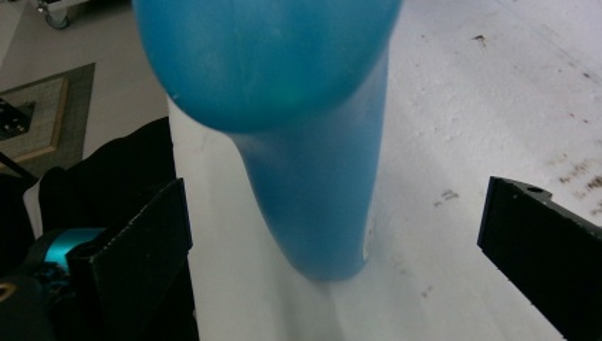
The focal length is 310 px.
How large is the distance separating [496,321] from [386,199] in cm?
8.1

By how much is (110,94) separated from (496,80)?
1498 millimetres

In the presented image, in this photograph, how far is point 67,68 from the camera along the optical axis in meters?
1.481

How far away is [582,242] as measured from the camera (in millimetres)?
66

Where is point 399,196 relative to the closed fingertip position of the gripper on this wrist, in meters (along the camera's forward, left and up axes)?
(0.077, -0.052, -0.010)

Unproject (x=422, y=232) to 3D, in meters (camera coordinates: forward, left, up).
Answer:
(0.176, -0.070, -0.036)

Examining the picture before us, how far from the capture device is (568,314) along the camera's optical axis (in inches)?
2.76

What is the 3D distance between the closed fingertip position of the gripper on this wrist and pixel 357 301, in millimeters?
85

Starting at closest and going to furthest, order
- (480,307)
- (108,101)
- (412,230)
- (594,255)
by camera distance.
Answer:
1. (594,255)
2. (480,307)
3. (412,230)
4. (108,101)

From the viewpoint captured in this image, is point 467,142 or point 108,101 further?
point 108,101

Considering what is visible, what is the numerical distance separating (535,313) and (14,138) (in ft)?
5.572

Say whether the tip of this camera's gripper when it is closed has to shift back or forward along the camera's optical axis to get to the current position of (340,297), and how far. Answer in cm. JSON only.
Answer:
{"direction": "forward", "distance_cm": 5.4}

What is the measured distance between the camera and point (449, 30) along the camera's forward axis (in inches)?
9.99

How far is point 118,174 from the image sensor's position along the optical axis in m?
0.307

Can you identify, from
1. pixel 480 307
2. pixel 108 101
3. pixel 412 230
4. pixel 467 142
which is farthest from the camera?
pixel 108 101

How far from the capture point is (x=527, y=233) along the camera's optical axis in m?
0.080

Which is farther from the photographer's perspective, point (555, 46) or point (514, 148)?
point (555, 46)

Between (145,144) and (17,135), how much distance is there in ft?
4.482

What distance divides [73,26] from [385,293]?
2152 mm

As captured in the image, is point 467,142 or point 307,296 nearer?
point 307,296

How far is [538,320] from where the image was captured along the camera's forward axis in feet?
0.482

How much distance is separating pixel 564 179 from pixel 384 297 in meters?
0.126

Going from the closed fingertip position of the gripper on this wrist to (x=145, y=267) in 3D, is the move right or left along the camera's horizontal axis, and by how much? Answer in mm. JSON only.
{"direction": "left", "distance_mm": 46}

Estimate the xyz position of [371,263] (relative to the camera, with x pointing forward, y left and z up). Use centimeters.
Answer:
(17.3, -4.0, -5.3)

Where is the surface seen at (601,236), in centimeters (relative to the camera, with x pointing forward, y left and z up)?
(6.3, -6.2, -1.4)

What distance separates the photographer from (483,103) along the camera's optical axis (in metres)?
0.214

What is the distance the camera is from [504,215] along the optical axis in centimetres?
8.8
